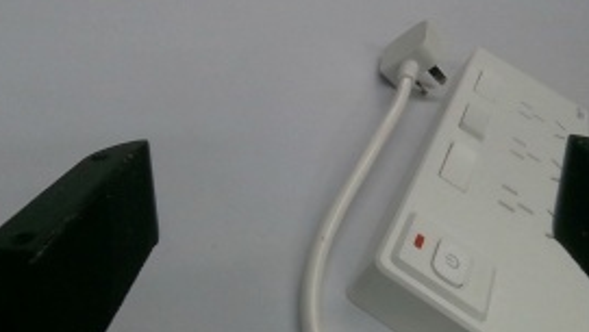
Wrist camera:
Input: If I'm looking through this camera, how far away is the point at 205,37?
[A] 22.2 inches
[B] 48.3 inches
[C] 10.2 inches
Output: [C]
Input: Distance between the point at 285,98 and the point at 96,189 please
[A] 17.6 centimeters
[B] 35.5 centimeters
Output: [A]
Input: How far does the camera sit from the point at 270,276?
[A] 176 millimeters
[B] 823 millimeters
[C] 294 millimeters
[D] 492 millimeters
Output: [A]
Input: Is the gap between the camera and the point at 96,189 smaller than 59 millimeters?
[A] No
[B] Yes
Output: [A]
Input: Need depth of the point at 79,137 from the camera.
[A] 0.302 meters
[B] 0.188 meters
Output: [B]
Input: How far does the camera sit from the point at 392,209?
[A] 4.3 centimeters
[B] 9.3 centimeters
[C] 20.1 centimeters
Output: [C]
